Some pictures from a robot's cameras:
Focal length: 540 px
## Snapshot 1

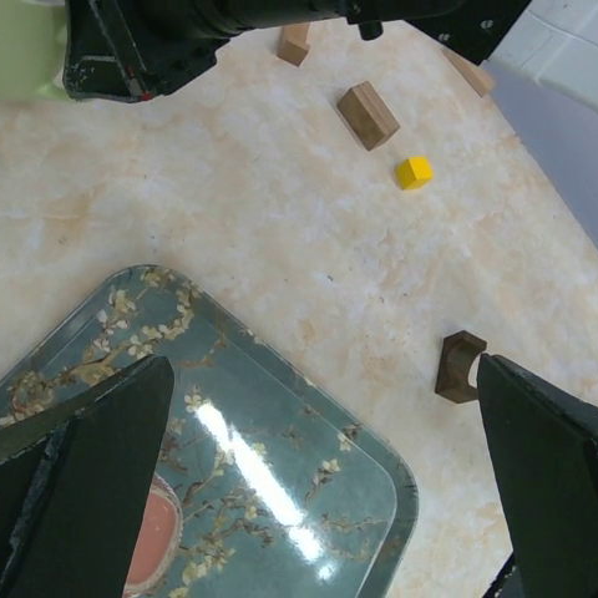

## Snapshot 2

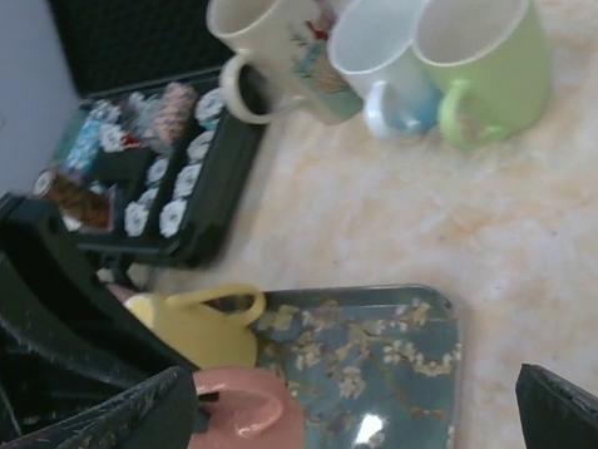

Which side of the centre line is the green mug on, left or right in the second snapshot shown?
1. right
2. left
1. right
